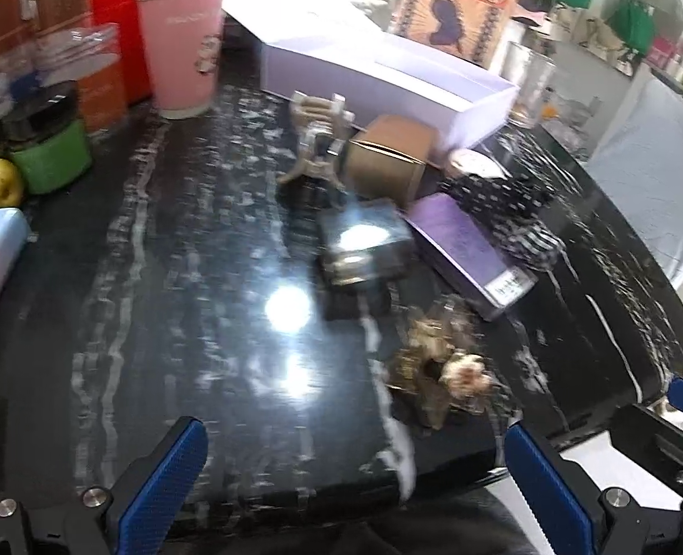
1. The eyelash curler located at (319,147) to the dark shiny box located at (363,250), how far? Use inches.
3.5 inches
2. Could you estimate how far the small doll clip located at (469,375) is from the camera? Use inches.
5.5 inches
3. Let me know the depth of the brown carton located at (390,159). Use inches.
8.2 inches
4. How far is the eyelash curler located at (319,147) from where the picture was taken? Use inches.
8.7 inches
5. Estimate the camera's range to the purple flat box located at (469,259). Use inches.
8.2 inches
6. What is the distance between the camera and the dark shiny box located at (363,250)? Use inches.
6.9 inches
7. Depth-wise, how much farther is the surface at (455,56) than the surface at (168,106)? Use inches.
5.7 inches
